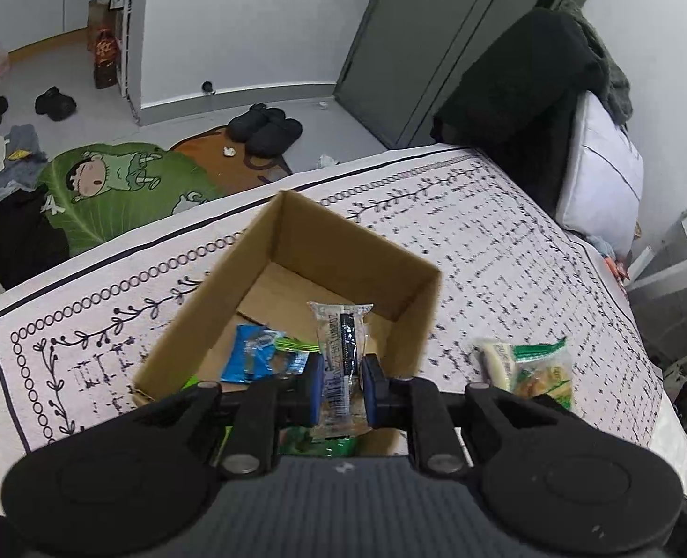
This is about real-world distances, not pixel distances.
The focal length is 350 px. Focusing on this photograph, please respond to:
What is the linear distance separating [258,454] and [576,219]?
0.674 metres

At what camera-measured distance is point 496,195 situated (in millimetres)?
552

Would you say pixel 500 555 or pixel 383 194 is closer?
pixel 500 555

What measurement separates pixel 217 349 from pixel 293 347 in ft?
0.221

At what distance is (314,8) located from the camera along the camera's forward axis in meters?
1.048

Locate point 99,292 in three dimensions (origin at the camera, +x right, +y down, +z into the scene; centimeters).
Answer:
(-22.7, 1.3, 26.6)

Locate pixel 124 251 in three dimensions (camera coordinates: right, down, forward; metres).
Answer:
(-0.215, -0.027, 0.293)

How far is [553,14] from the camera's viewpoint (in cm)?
43.0

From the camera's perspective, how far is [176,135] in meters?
1.041

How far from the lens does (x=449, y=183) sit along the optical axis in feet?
1.719

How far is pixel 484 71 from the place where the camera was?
0.530 meters

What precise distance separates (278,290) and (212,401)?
250 mm

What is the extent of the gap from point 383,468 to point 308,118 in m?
1.480

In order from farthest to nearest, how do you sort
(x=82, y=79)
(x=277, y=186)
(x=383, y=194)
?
(x=82, y=79) → (x=383, y=194) → (x=277, y=186)

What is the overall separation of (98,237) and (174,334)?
0.791 meters

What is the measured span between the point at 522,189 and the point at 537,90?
0.650ft

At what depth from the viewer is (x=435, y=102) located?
1156 millimetres

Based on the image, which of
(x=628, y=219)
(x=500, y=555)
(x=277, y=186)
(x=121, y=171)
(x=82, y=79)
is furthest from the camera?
(x=82, y=79)

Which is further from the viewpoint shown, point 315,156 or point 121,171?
point 315,156

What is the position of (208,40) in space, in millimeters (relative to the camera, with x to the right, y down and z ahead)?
(-468, -822, 932)

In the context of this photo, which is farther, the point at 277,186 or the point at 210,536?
the point at 277,186

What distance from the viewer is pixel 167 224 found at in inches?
12.92

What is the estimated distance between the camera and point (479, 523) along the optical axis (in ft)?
0.140
